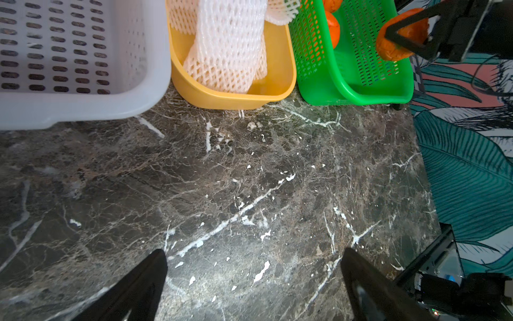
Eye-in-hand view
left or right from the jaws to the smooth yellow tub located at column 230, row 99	left
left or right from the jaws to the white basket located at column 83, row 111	left
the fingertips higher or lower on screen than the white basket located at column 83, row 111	lower
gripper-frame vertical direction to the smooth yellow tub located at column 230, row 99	up
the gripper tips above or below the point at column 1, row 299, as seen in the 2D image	above
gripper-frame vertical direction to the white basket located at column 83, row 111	up
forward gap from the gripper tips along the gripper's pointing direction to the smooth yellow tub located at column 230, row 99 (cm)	14
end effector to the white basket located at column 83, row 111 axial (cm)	4
